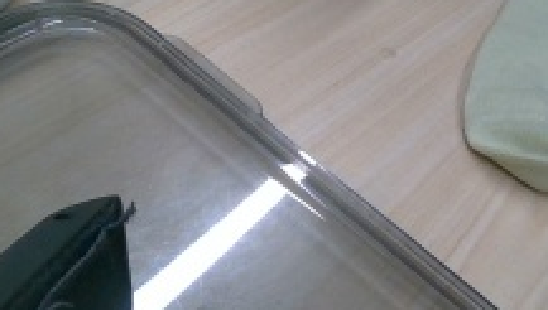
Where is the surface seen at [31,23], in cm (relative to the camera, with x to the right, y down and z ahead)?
(-7.7, -4.2, 18.0)

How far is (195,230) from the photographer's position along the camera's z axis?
14.7 centimetres

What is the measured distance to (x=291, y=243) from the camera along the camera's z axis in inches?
5.89

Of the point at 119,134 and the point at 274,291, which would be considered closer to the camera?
the point at 274,291

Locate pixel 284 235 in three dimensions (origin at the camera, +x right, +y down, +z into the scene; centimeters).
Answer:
(0.3, 2.3, 15.1)

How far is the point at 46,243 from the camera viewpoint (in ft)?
0.252

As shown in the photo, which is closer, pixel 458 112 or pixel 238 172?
pixel 238 172

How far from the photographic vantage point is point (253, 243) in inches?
5.82

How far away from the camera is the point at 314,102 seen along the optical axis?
184 millimetres

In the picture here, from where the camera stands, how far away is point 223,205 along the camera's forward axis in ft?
0.503

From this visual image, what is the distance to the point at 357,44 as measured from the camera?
206 mm

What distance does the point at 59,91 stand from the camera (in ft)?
0.547

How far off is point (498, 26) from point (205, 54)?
126mm

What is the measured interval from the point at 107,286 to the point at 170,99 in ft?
0.312

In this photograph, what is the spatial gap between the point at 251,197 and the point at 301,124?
34mm

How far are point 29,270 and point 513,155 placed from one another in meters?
0.160

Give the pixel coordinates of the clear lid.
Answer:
(476, 301)

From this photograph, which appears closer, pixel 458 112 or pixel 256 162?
pixel 256 162
